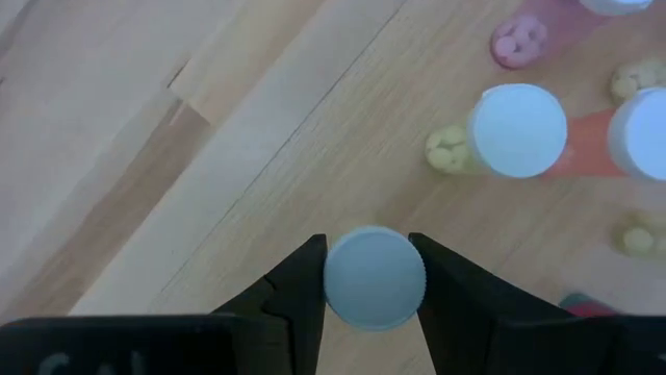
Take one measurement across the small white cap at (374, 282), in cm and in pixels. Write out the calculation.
Real size ≈ 2.6 cm
Endpoints: (374, 227), (374, 330)
Size in the image = 330 - 227 = 103 px
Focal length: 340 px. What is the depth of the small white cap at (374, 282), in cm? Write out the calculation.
Depth = focal length × real size / size in the image = 340 × 2.6 / 103 = 8.6 cm
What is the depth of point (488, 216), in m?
0.162
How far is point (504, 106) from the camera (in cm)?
9.6
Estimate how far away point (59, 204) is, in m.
0.202
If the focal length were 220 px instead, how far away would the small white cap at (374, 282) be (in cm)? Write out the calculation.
Depth = focal length × real size / size in the image = 220 × 2.6 / 103 = 5.6 cm
